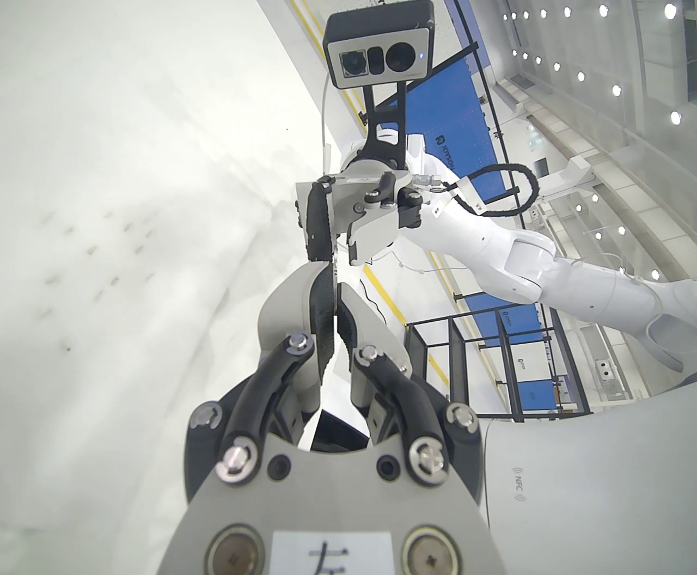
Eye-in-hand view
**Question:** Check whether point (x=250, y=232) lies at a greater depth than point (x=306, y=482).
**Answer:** Yes.

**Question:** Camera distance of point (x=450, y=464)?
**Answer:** 6 cm.

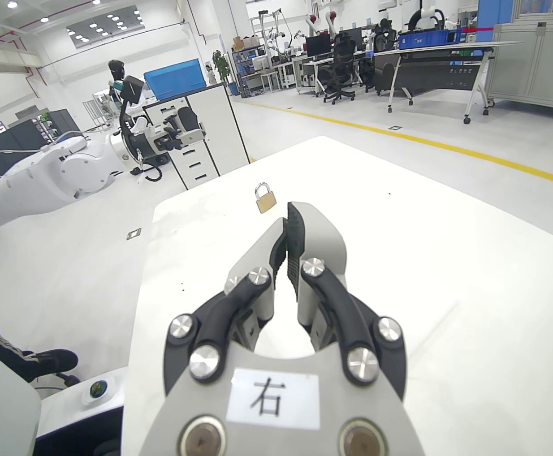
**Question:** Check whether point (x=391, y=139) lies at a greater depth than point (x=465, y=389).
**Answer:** Yes.

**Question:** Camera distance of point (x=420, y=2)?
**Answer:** 242 cm.

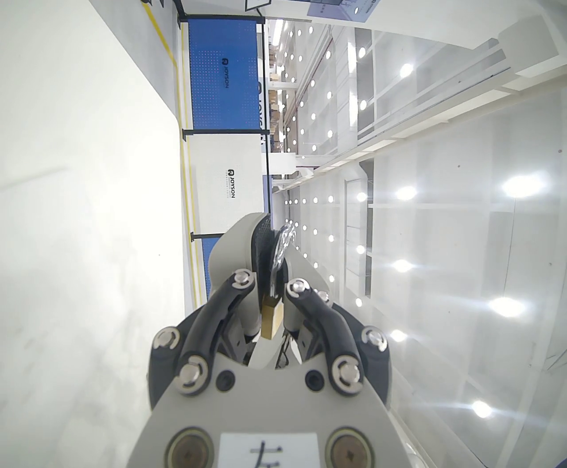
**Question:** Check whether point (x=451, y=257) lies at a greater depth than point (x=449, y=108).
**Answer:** Yes.

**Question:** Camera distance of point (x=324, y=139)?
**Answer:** 620 cm.

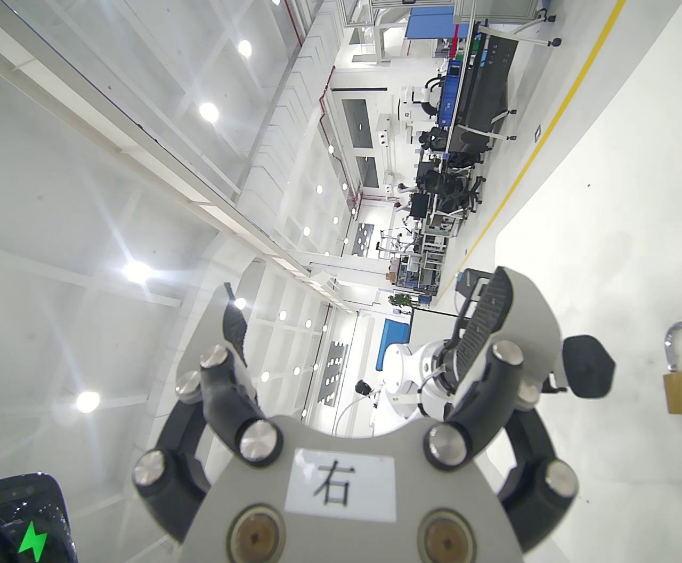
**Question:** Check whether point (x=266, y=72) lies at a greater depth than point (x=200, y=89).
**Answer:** Yes.

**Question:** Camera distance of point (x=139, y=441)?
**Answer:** 338 cm.

